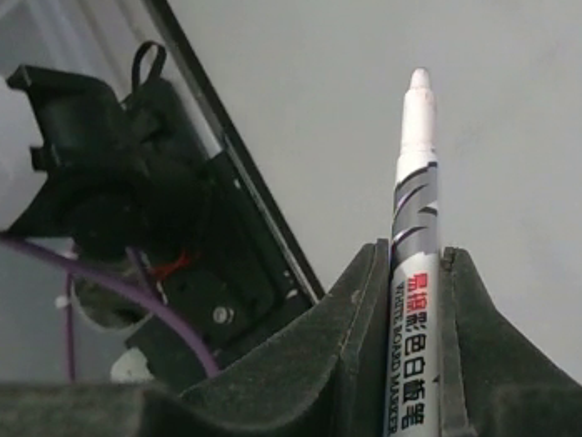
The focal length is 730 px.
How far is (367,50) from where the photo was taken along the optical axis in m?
0.248

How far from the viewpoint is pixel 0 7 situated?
2.160 ft

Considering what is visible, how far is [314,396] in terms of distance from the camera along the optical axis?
0.238 feet

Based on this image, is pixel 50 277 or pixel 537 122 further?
pixel 50 277

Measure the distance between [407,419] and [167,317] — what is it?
40.7 cm

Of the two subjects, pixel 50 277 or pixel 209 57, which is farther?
pixel 50 277

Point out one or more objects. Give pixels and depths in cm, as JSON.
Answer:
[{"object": "white marker", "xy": [412, 192], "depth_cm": 14.3}]

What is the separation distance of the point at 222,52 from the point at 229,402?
212mm

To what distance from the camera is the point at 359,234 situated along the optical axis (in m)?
0.306

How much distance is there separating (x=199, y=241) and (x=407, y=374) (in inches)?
15.58

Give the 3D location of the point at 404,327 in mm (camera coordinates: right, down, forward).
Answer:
(18, 17, 112)

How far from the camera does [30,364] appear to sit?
569 mm

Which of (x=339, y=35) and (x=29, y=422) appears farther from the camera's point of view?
(x=339, y=35)

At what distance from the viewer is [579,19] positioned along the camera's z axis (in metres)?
0.210

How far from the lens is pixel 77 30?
0.609 metres

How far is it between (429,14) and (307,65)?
2.03 inches

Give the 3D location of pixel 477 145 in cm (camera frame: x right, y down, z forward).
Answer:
(6.8, -2.6, 25.5)

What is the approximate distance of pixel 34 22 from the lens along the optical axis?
637 mm
